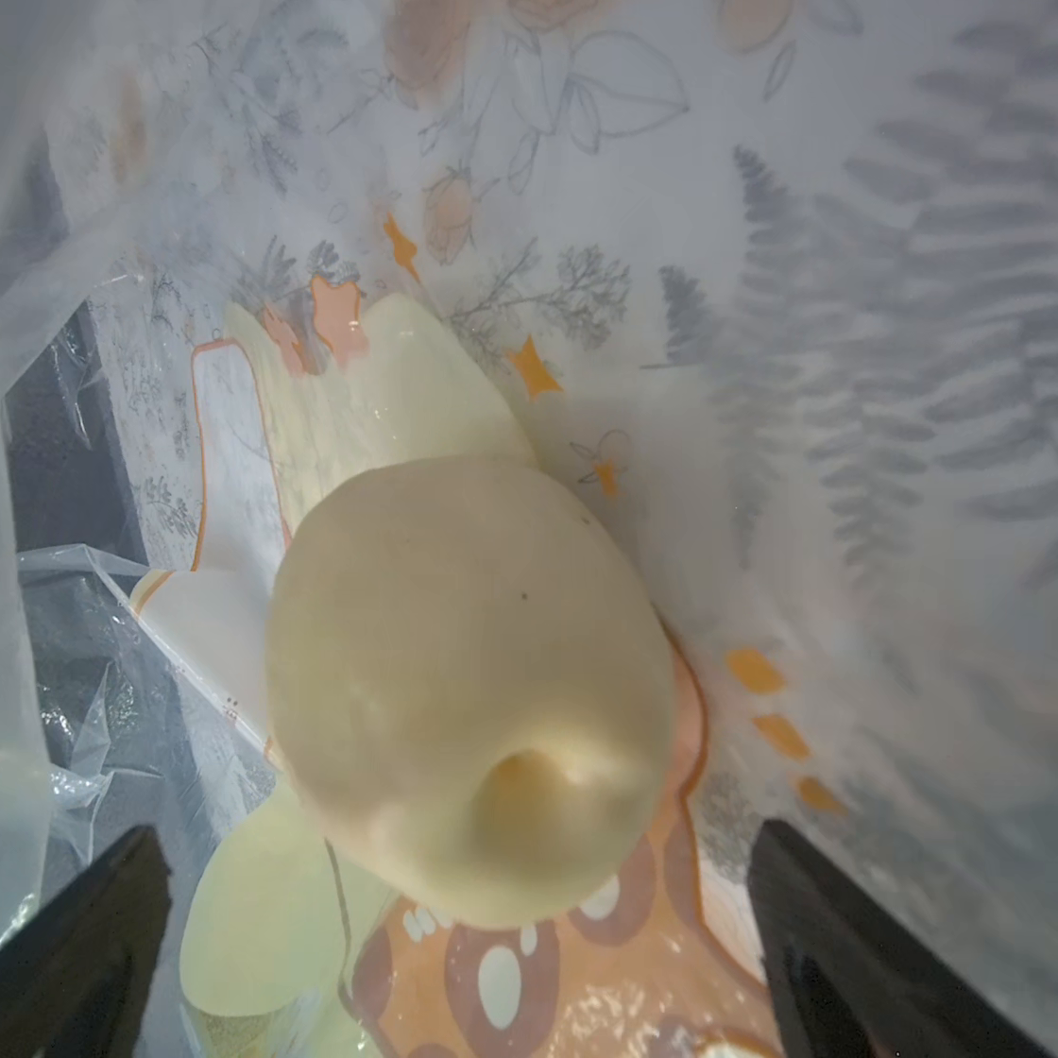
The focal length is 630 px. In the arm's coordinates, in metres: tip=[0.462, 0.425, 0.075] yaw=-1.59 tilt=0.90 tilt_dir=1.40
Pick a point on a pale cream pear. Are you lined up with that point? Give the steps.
Pale cream pear: at (466, 691)
Spot straight below the gripper: (568, 776)
Offset right in the image ≈ -0.008 m
Offset up in the image ≈ 0.019 m
Image right, in the arm's axes = (cos(yaw), sin(yaw)) = (cos(-1.59), sin(-1.59)) = (-0.019, -1.000)
Image up, in the arm's axes = (-sin(yaw), cos(yaw)) = (1.000, -0.019)
Move = offset right * image right + offset up * image up = -0.008 * (-0.019, -1.000) + 0.019 * (1.000, -0.019) = (0.019, 0.008) m
Goal = tip + move = (0.462, 0.425) + (0.019, 0.008) = (0.481, 0.433) m
Length of the move = sqrt(0.019^2 + 0.008^2) = 0.021 m
Lined up (within 0.02 m)? 0.021 >= 0.02, so no
